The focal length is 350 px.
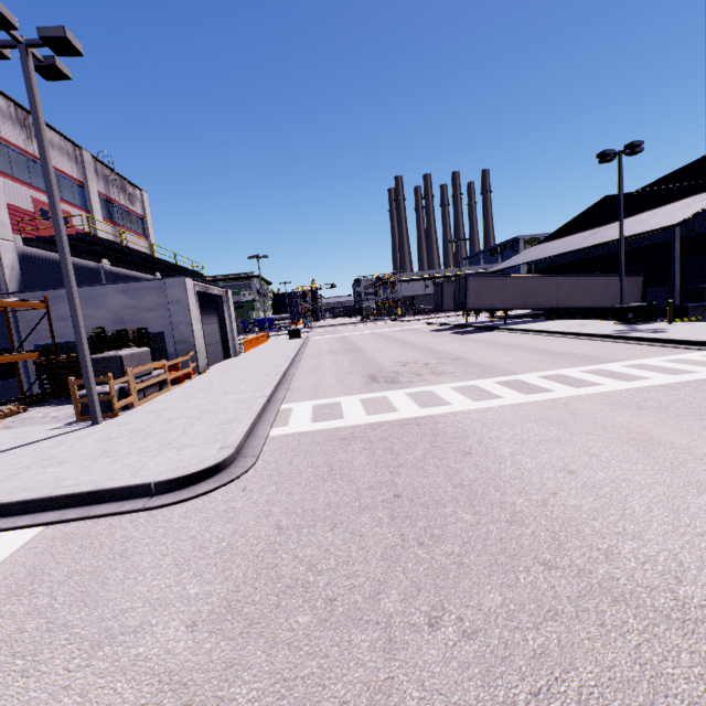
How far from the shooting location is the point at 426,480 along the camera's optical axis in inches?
209

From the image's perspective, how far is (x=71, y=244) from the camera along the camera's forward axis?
19891mm

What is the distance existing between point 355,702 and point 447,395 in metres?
8.13

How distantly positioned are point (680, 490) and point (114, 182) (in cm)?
3524

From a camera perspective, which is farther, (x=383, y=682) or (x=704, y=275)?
(x=704, y=275)

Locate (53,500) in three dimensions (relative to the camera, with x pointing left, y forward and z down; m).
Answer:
(4.69, 5.53, 2.31)

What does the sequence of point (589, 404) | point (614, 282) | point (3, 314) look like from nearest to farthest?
point (589, 404) < point (3, 314) < point (614, 282)

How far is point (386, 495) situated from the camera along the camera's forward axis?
5.00 m

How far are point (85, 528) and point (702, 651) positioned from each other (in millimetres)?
6724

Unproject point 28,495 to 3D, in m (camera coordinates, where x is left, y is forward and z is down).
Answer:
(5.14, 5.58, 2.26)

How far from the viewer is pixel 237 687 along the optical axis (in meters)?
2.58

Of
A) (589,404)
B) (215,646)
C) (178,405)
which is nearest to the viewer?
(215,646)

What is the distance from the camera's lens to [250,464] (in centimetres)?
645

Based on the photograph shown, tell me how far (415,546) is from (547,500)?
1904 millimetres

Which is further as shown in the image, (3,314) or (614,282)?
(614,282)

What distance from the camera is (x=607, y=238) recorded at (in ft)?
86.4

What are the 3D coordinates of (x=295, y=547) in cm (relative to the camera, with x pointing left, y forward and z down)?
(67, 409, 225)

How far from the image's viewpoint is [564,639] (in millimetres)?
2686

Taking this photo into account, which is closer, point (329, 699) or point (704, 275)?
point (329, 699)

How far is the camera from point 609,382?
9594mm

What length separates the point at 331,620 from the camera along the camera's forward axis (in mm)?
3066

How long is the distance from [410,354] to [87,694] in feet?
57.0

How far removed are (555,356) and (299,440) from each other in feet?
37.3
